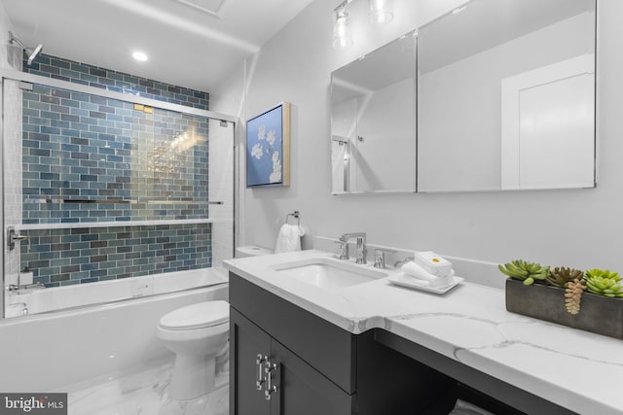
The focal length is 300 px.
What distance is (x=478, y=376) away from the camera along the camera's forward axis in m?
0.58

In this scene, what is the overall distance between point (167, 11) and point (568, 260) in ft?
8.43

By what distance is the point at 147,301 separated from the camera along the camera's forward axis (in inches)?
83.4

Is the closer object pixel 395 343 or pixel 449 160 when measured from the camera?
pixel 395 343

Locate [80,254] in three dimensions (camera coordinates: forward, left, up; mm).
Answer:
(2314, 1800, -364)

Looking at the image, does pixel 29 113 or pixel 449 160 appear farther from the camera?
pixel 29 113

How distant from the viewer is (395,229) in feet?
4.50

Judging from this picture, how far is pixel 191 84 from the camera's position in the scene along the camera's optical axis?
3131 mm

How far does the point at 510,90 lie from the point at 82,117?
2.54 meters

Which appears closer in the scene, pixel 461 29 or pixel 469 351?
pixel 469 351

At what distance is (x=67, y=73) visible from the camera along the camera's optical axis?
2.62 m

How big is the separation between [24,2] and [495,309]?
3014mm

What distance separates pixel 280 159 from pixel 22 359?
1929 millimetres

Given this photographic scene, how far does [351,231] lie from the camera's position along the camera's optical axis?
1606 millimetres

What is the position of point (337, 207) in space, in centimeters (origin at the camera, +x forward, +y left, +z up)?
(170, -15, 0)

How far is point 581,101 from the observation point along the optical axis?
2.80 ft

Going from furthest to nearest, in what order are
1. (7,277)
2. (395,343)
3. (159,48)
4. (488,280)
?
(159,48) → (7,277) → (488,280) → (395,343)

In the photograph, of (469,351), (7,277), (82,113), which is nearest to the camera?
(469,351)

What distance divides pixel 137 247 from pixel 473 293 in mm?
2519

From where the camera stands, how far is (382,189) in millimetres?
1408

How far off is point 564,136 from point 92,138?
2.70 metres

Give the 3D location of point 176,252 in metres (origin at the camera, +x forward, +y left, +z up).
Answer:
(2.69, 1.22, -0.41)

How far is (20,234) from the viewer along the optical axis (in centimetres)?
186
